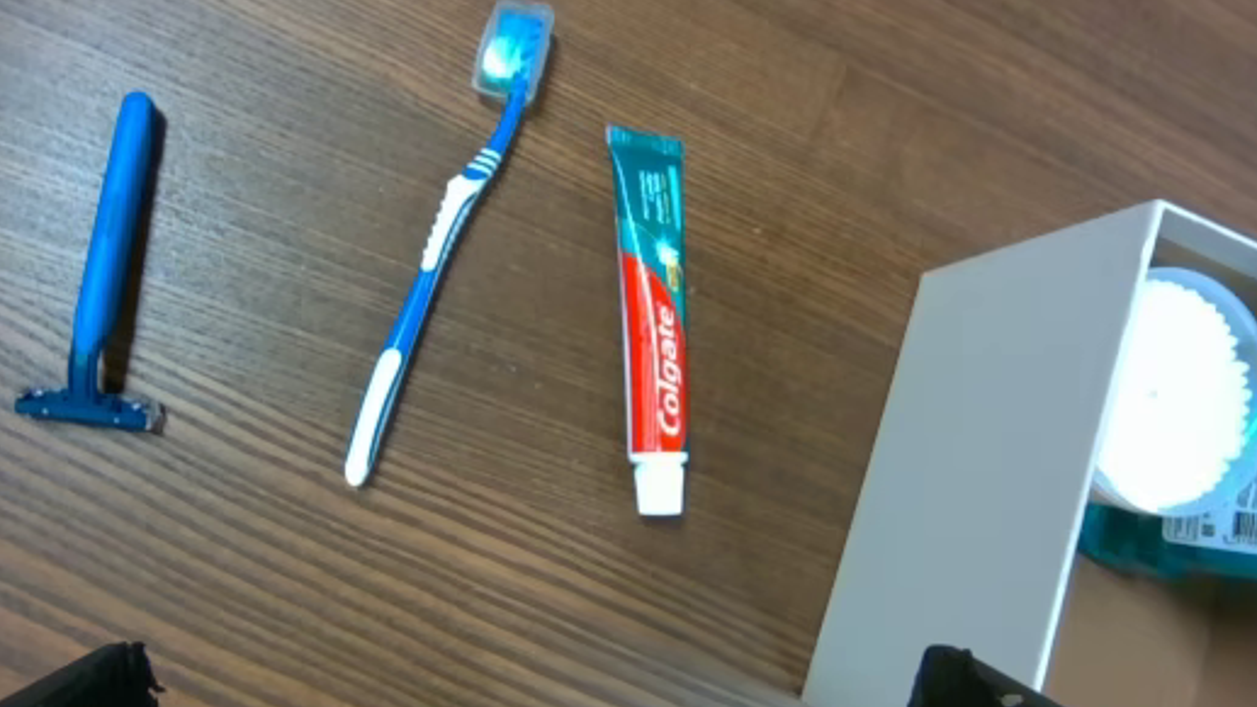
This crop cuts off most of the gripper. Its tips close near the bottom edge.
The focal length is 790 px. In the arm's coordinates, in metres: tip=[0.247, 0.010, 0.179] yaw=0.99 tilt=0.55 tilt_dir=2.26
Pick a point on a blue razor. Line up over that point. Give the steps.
Blue razor: at (79, 404)
Spot straight below the gripper: (434, 533)
Error right in the picture ≈ -0.117 m
Error up in the picture ≈ 0.043 m
Picture right, in the arm's axes = (cos(yaw), sin(yaw)) = (cos(0.99), sin(0.99)) = (0.549, 0.836)
Picture up, in the arm's axes = (-sin(yaw), cos(yaw)) = (-0.836, 0.549)
Move = error right × picture right + error up × picture up = -0.117 × (0.549, 0.836) + 0.043 × (-0.836, 0.549) = (-0.100, -0.074) m
Goal = tip + move = (0.247, 0.010) + (-0.100, -0.074) = (0.147, -0.064) m
Length of the move = √((-0.100)² + (-0.074)²) = 0.124 m
Lined up already (within 0.02 m)? 0.124 ≥ 0.02, so no
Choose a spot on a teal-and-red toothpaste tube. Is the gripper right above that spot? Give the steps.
Teal-and-red toothpaste tube: at (645, 151)
Spot straight below the gripper: (434, 533)
Error right in the picture ≈ 0.074 m
Error up in the picture ≈ 0.143 m
Picture right, in the arm's axes = (cos(yaw), sin(yaw)) = (cos(0.99), sin(0.99)) = (0.549, 0.836)
Picture up, in the arm's axes = (-sin(yaw), cos(yaw)) = (-0.836, 0.549)
Move = error right × picture right + error up × picture up = 0.074 × (0.549, 0.836) + 0.143 × (-0.836, 0.549) = (-0.079, 0.140) m
Goal = tip + move = (0.247, 0.010) + (-0.079, 0.140) = (0.168, 0.150) m
Length of the move = √((-0.079)² + 0.140²) = 0.161 m
Lined up (within 0.02 m)? 0.161 ≥ 0.02, so no
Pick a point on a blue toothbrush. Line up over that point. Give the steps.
Blue toothbrush: at (516, 40)
Spot straight below the gripper: (434, 533)
Error right in the picture ≈ 0.025 m
Error up in the picture ≈ 0.179 m
Picture right, in the arm's axes = (cos(yaw), sin(yaw)) = (cos(0.99), sin(0.99)) = (0.549, 0.836)
Picture up, in the arm's axes = (-sin(yaw), cos(yaw)) = (-0.836, 0.549)
Move = error right × picture right + error up × picture up = 0.025 × (0.549, 0.836) + 0.179 × (-0.836, 0.549) = (-0.136, 0.119) m
Goal = tip + move = (0.247, 0.010) + (-0.136, 0.119) = (0.111, 0.129) m
Length of the move = √((-0.136)² + 0.119²) = 0.181 m
Lined up already (within 0.02 m)? 0.181 ≥ 0.02, so no
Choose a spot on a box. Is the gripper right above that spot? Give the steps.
Box: at (1175, 659)
Spot straight below the gripper: (434, 533)
Error right in the picture ≈ 0.321 m
Error up in the picture ≈ -0.056 m
Picture right, in the arm's axes = (cos(yaw), sin(yaw)) = (cos(0.99), sin(0.99)) = (0.549, 0.836)
Picture up, in the arm's axes = (-sin(yaw), cos(yaw)) = (-0.836, 0.549)
Move = error right × picture right + error up × picture up = 0.321 × (0.549, 0.836) + (-0.056) × (-0.836, 0.549) = (0.223, 0.238) m
Goal = tip + move = (0.247, 0.010) + (0.223, 0.238) = (0.470, 0.248) m
Length of the move = √(0.223² + 0.238²) = 0.326 m
Lined up (within 0.02 m)? 0.326 ≥ 0.02, so no
